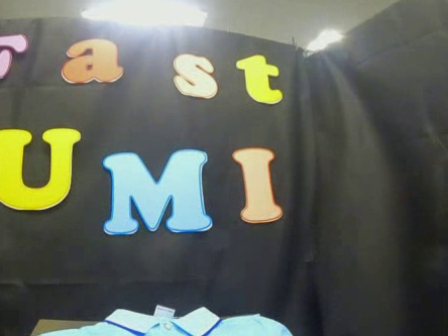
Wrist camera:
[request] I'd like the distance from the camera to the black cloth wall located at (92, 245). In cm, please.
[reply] 95.8 centimeters
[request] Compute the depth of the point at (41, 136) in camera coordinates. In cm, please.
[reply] 99.9 centimeters
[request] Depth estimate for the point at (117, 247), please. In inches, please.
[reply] 38.6 inches
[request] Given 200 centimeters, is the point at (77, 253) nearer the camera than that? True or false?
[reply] true
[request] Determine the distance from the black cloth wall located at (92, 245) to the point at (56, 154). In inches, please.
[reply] 14.7 inches
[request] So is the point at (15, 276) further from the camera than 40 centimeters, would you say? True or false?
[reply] true
